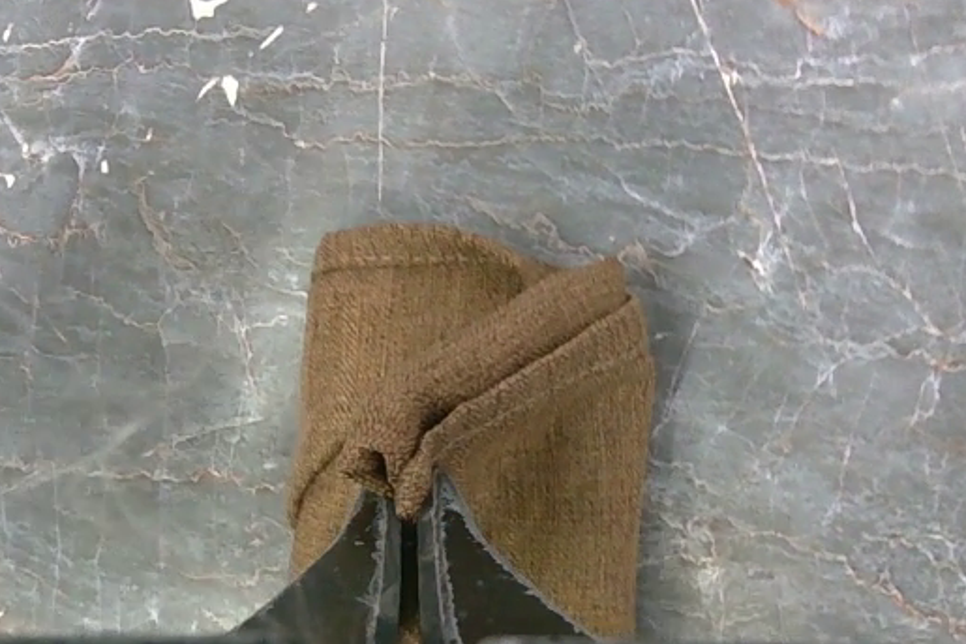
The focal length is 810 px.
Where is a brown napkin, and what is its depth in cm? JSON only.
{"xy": [477, 363], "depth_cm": 14.4}
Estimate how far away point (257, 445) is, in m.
0.21
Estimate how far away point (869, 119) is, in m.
0.18
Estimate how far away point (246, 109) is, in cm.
21.6
